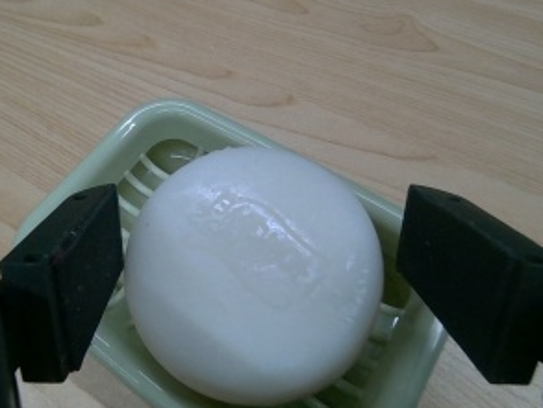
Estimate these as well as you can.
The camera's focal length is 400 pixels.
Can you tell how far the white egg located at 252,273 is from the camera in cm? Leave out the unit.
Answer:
9.4
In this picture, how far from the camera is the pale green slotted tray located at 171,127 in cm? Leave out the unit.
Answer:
14.4
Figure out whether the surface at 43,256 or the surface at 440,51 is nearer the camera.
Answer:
surface at 43,256
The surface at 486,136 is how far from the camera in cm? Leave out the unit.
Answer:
18.0
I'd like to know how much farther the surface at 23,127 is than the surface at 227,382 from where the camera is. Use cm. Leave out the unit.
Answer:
8.8
